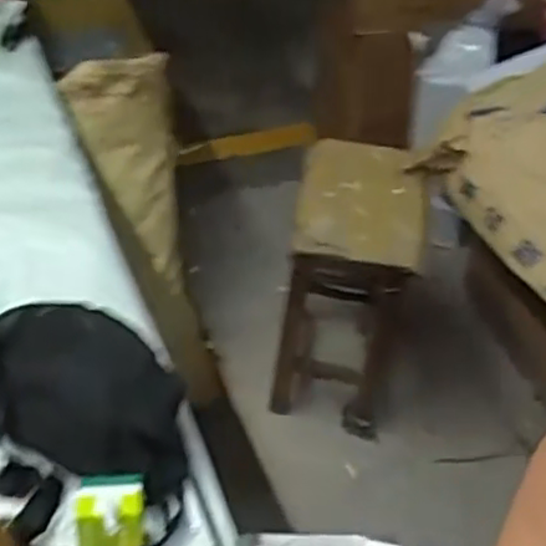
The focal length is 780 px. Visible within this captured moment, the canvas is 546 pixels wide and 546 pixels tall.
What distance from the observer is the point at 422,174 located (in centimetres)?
158.5

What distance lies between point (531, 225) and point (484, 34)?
3.074 feet

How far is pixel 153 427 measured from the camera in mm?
706

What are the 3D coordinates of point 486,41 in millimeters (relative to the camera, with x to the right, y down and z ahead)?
(569, -617, 2099)

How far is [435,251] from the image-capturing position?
229.7 centimetres

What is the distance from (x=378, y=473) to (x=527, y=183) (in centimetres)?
70.9

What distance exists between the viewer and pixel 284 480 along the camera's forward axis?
167.4cm

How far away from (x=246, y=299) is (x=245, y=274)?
10.8 cm

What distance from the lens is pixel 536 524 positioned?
1.483 ft

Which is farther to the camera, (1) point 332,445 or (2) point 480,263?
(2) point 480,263

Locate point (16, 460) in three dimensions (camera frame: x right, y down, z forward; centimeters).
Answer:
(-23.2, 17.0, 70.7)

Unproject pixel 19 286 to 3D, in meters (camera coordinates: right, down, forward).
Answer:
(-0.290, 0.016, 0.885)

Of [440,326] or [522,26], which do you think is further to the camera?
[522,26]

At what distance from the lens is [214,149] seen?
273.8 centimetres

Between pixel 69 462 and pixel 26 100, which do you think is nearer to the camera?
pixel 69 462

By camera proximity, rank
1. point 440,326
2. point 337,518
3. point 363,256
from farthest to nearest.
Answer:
1. point 440,326
2. point 337,518
3. point 363,256

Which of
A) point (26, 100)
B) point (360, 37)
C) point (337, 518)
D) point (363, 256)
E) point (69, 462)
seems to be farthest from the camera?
point (360, 37)

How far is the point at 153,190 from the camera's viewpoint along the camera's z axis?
1.578m

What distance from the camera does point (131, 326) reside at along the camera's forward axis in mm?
820

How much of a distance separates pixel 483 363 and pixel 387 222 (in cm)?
58.8

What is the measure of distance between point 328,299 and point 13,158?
98.3cm

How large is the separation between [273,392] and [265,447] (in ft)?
0.457

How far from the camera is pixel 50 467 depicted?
2.335ft
